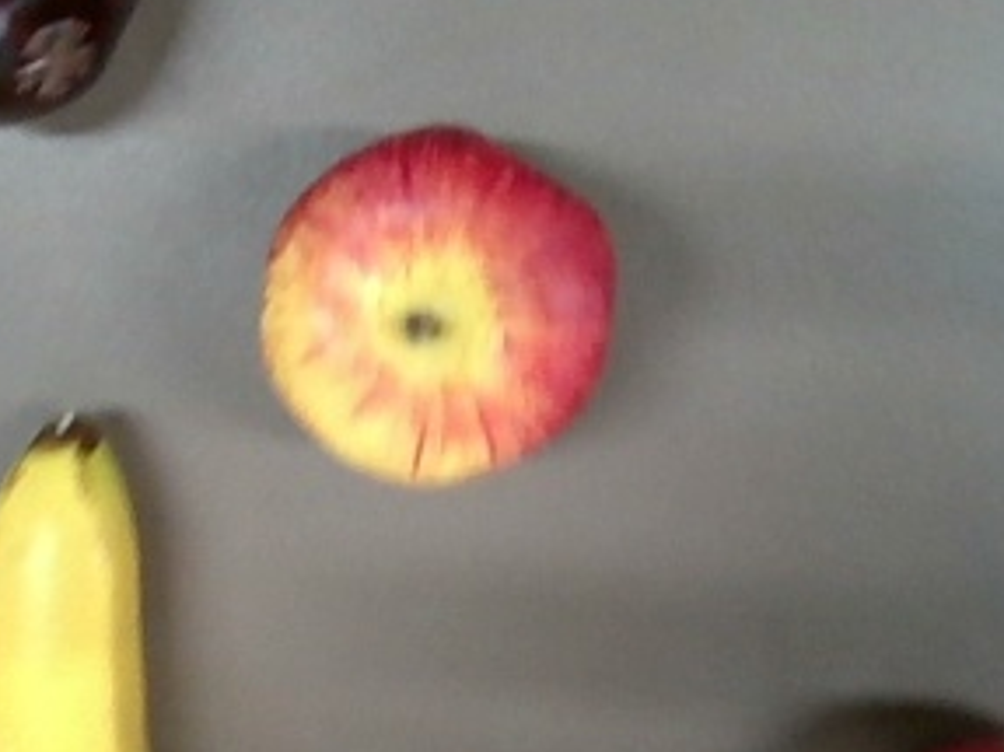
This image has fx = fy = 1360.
| the apple at pixel (442, 285) range from camera | 10.0 in. |
| the apple at pixel (442, 285) - width | 2.7 in. |
